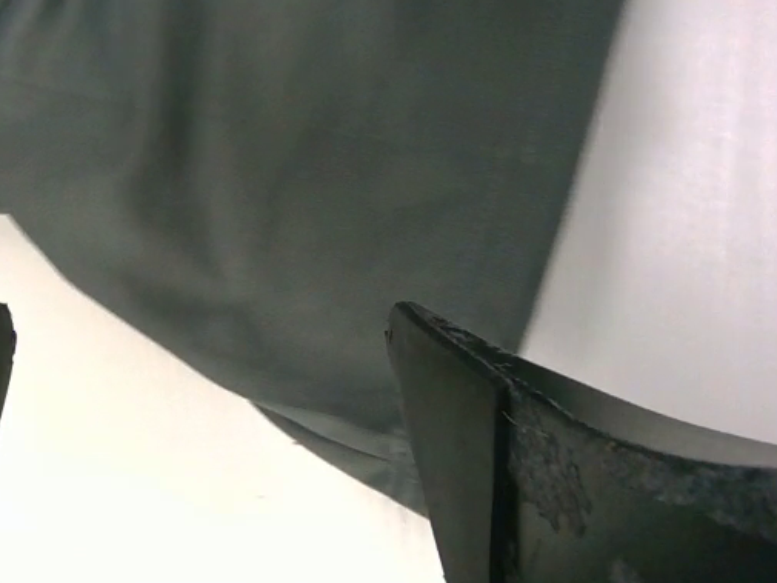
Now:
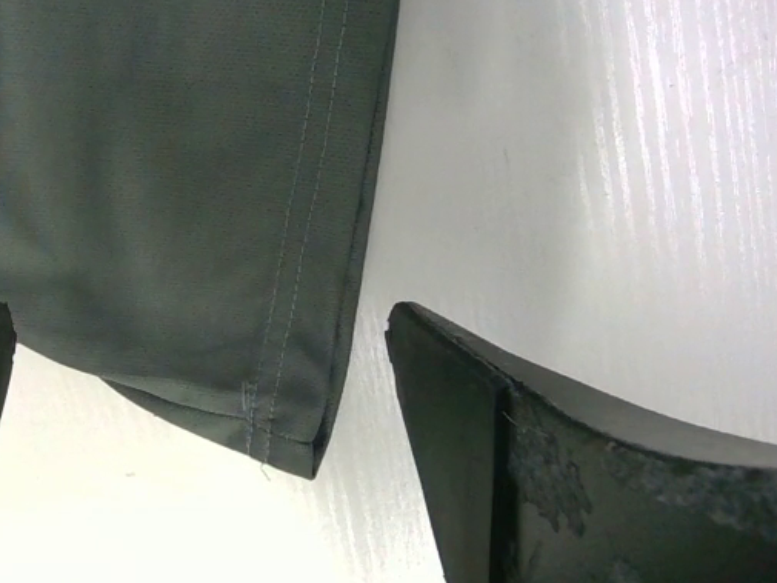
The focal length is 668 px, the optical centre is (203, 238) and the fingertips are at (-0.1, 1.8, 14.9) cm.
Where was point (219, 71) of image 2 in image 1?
[408, 137]
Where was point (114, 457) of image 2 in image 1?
[254, 478]
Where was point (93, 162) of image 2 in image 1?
[276, 205]
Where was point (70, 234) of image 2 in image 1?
[243, 268]
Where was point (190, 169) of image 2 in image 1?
[368, 223]
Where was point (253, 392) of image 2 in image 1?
[403, 438]
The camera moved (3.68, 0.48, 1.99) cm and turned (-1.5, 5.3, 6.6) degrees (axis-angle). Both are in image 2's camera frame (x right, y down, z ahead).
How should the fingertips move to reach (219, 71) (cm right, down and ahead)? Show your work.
Match in image 1: (408, 137)
Lens distortion: small
With the camera's turn undone = (408, 137) rotated by (1.5, -5.3, -6.6) degrees = (329, 103)
Parallax in x = 329 - 219 = 110 px
Pixels from centre = 329 - 203 = 126 px
Depth = (focal length * move right - pixels from centre * move ahead) / parallax = (668 * 3.68 - 126 * 1.99) / 110 = (2458.24 - 250.74) / 110 = 2207.5 / 110 = 20.1 cm
Right of the camera = (x - centre x) * depth / focal length = (219 - 203) * 20.1 / 668 = 0.5 cm
Down from the camera = (y - centre y) * depth / focal length = (71 - 238) * 20.1 / 668 = -5.0 cm
From the fingertips = (right, down, depth) - fingertips = (0.5, -5.0, 20.1) - (-0.1, 1.8, 14.9) = (0.6, -6.8, 5.2) cm
If I closed now, would that point be between the fingertips? no
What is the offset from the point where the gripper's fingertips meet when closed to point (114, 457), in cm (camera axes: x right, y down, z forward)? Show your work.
Match in image 1: (254, 478)
Lens distortion: small
With the camera's turn undone = (254, 478) rotated by (1.5, -5.3, -6.6) degrees = (218, 454)
Parallax in x = 218 - 114 = 104 px
Pixels from centre = 218 - 203 = 15 px
Depth = (focal length * move right - pixels from centre * move ahead) / parallax = (668 * 3.68 - 15 * 1.99) / 104 = (2458.24 - 29.85) / 104 = 2428.39 / 104 = 23.3 cm
Right of the camera = (x - centre x) * depth / focal length = (114 - 203) * 23.3 / 668 = -3.1 cm
Down from the camera = (y - centre y) * depth / focal length = (457 - 238) * 23.3 / 668 = 7.6 cm
From the fingertips = (right, down, depth) - fingertips = (-3.1, 7.6, 23.3) - (-0.1, 1.8, 14.9) = (-3.0, 5.8, 8.4) cm
If I closed now, would that point be between the fingertips? no
